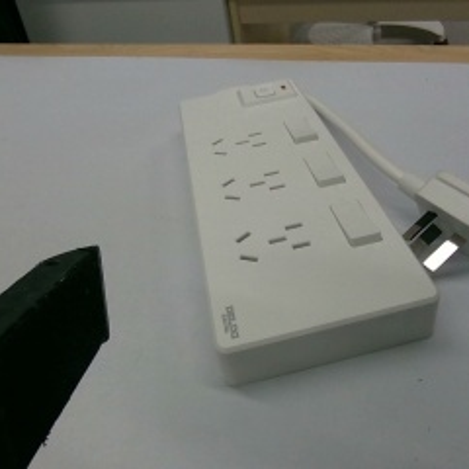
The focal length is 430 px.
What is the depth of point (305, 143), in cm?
24.3
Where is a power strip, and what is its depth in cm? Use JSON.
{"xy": [292, 213], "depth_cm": 19.9}
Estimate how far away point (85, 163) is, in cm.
30.7
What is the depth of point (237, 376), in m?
0.161
